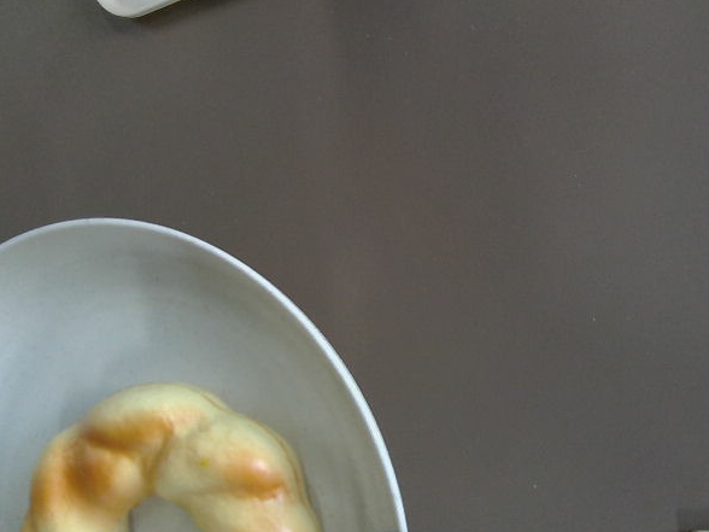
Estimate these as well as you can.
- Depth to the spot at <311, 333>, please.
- approximately 178 mm
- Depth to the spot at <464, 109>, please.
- approximately 339 mm
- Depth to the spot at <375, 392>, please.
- approximately 373 mm
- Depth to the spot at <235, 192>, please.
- approximately 393 mm
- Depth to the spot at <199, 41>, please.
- approximately 392 mm
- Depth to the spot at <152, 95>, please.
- approximately 408 mm
